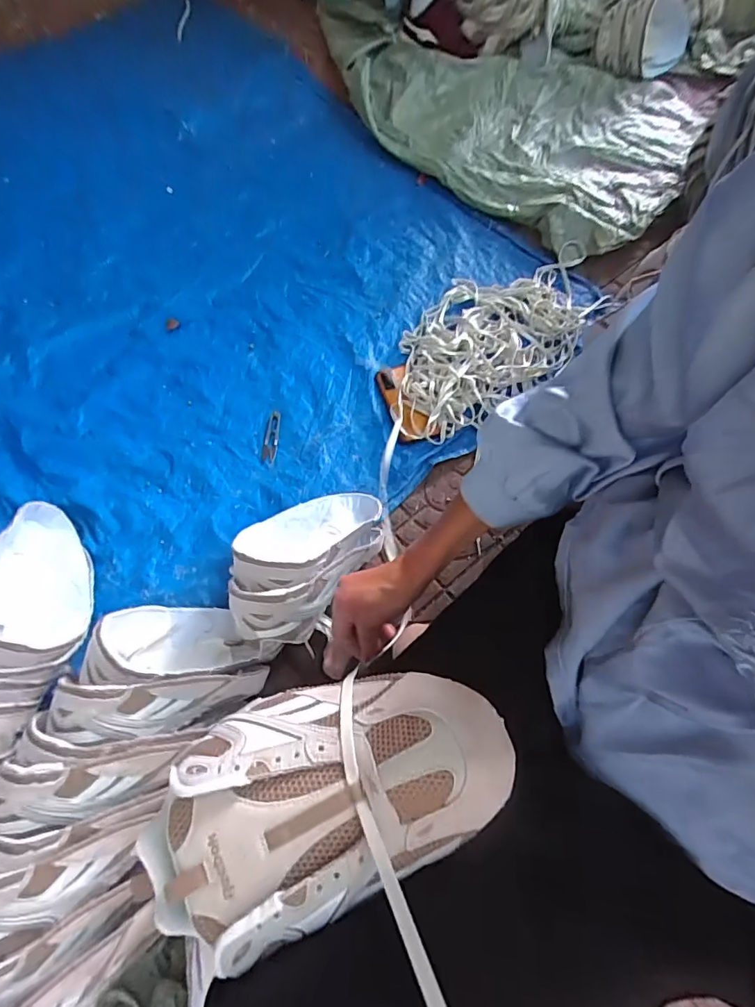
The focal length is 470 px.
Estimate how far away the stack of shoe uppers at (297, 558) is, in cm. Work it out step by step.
Endpoints: (362, 492), (242, 637)
Actual size ~ 27.6 cm
Size in pixels = sqrt((362 - 242)**2 + (637 - 492)**2) = 188 px
Depth = focal length * actual size / size in pixels = 470 * 27.6 / 188 = 69.0 cm
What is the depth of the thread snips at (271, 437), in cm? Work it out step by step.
Endpoints: (277, 411), (266, 464)
Actual size ~ 9.7 cm
Size in pixels = sqrt((277 - 266)**2 + (464 - 411)**2) = 54 px
Depth = focal length * actual size / size in pixels = 470 * 9.7 / 54 = 84.4 cm
